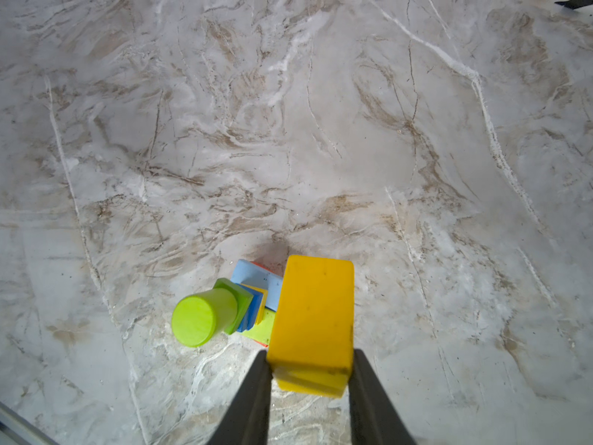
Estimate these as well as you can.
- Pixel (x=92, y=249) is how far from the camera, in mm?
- Roughly 335 mm.
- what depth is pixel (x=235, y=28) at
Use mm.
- Roughly 345 mm.
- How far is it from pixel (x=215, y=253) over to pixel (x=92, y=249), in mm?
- Roughly 163 mm.
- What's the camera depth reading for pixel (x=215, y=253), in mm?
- Roughly 312 mm.
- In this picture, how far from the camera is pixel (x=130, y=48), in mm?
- Roughly 363 mm.
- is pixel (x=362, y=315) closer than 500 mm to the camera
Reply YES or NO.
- YES.
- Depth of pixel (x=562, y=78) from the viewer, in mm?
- Roughly 280 mm.
